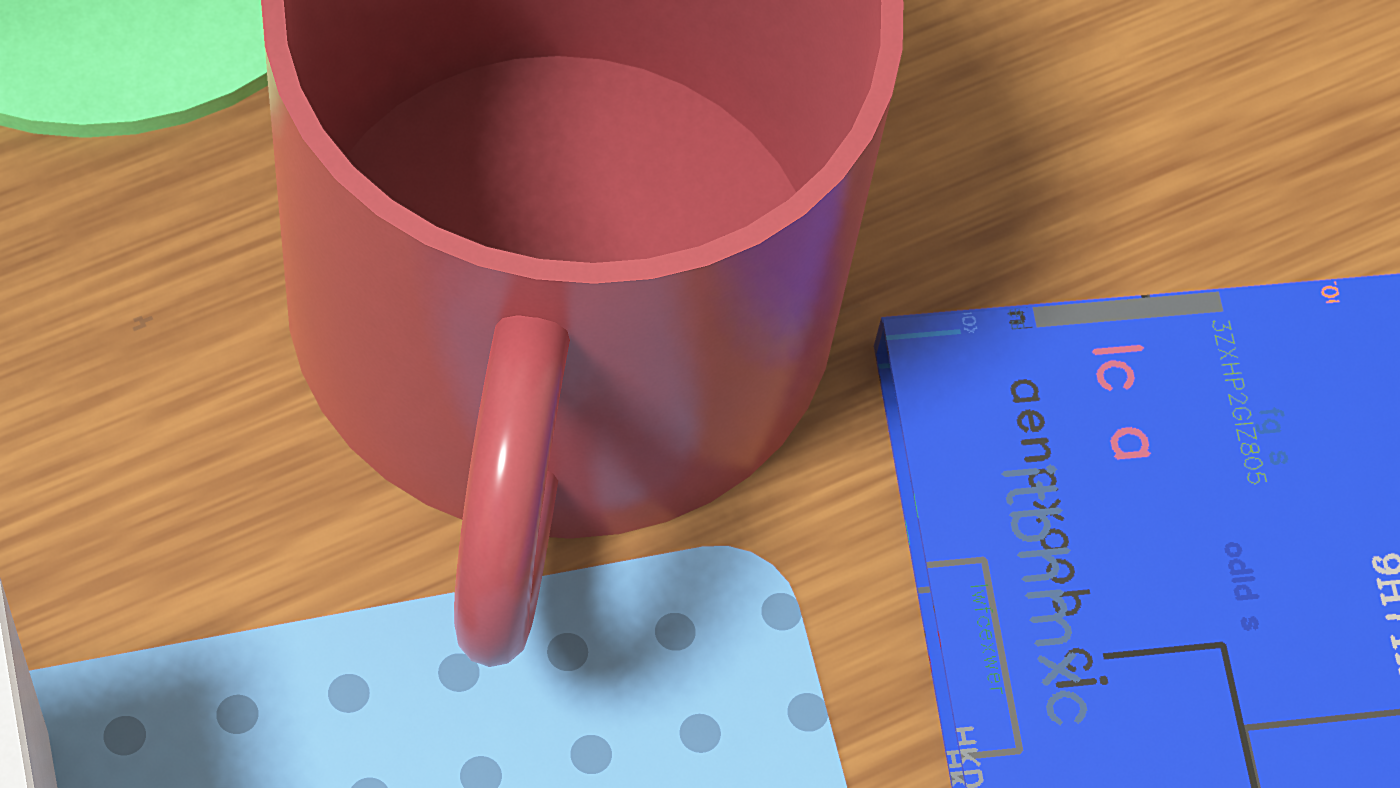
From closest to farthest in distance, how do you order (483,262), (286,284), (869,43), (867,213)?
(483,262) → (869,43) → (286,284) → (867,213)

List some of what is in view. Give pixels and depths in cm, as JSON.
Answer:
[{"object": "mug", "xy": [575, 182], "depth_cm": 50.0}]

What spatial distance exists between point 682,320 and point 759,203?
0.084 metres

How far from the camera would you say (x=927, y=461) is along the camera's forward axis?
18.74 inches

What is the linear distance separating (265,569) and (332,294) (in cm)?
5.2

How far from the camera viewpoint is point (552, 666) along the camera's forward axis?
468 millimetres

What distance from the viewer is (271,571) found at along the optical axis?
1.548 ft

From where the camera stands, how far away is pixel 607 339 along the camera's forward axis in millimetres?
420

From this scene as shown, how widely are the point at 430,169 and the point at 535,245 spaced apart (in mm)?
21

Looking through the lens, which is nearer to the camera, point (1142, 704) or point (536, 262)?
point (536, 262)

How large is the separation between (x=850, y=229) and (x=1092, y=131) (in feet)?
0.297

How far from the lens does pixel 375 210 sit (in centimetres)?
40.8

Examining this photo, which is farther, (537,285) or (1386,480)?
(1386,480)

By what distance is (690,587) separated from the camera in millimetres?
475

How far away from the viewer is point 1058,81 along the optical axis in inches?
20.50

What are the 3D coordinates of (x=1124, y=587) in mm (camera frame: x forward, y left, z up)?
(469, -63, -29)

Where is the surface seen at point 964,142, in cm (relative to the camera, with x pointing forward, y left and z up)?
(51.4, -4.3, 4.1)

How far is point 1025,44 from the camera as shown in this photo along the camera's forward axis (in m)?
0.524
